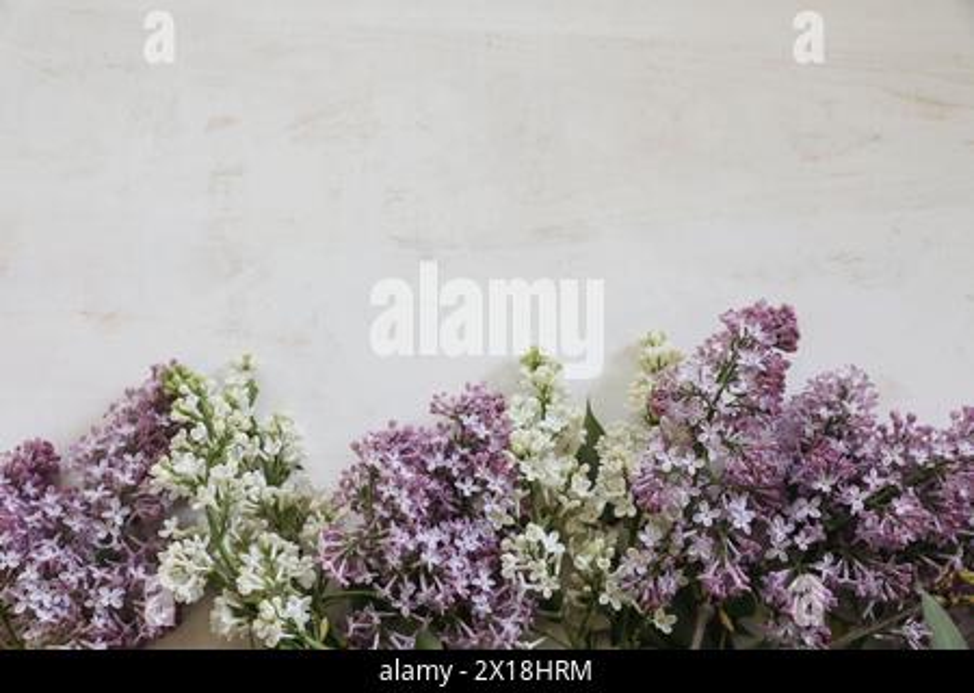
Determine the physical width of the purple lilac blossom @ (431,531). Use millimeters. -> approximately 97 millimeters
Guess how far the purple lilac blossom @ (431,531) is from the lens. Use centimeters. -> approximately 90.5 centimeters
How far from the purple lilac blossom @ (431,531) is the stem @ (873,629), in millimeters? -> approximately 253 millimeters
